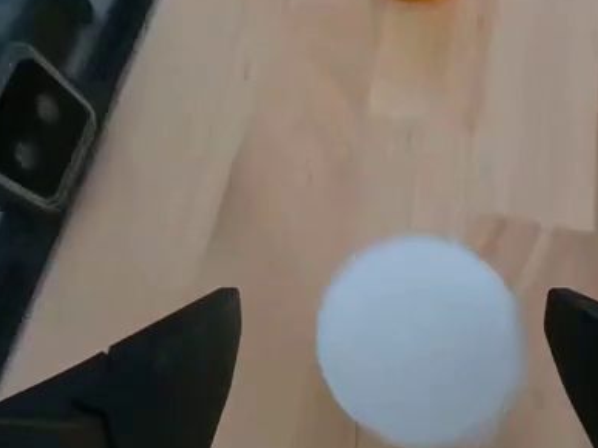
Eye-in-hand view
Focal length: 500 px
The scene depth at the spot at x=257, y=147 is 19.8 centimeters.
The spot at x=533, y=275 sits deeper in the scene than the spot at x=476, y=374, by 6.8 centimeters.
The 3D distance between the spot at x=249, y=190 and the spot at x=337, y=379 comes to 10.2 centimeters.
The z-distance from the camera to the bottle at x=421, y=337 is 10.4 centimeters.
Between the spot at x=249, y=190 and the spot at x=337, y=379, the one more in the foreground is the spot at x=337, y=379.
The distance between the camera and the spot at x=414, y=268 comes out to 11.0 centimeters.
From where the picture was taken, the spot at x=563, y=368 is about 9.4 centimeters away.
